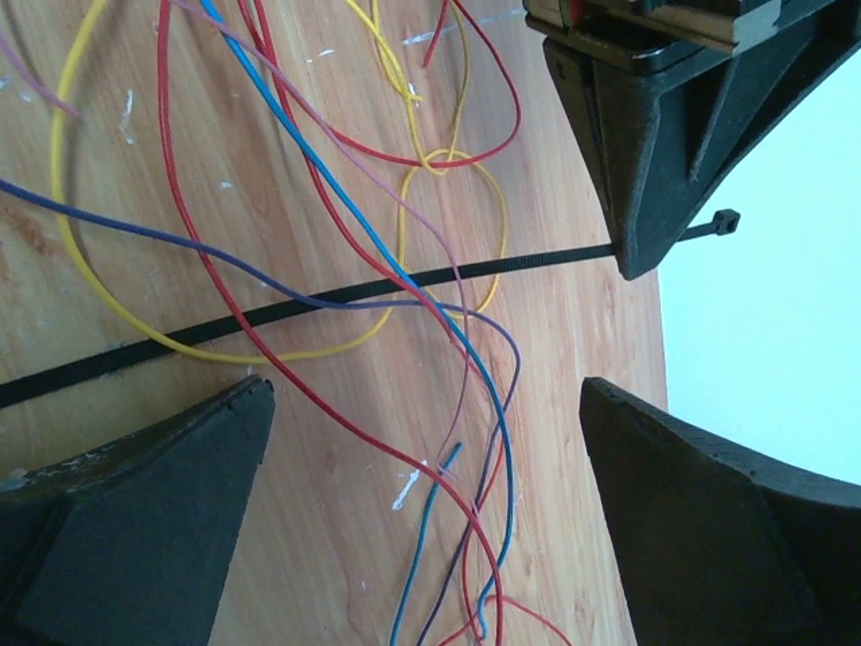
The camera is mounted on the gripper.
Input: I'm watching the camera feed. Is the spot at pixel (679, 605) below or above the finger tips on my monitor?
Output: Below.
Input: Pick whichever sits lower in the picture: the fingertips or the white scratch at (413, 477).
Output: The white scratch at (413, 477).
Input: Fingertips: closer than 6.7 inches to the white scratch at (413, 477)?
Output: Yes.
